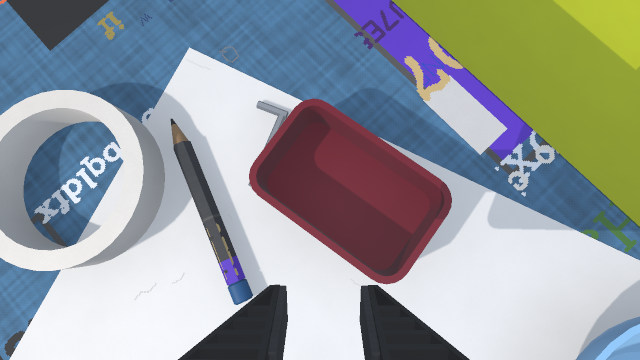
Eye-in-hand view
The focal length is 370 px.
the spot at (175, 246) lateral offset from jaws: Left by 8.4 cm.
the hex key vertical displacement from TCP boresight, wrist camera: Up by 3.4 cm.
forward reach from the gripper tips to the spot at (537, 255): 8.8 cm.
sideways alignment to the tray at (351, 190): Right by 1.6 cm.
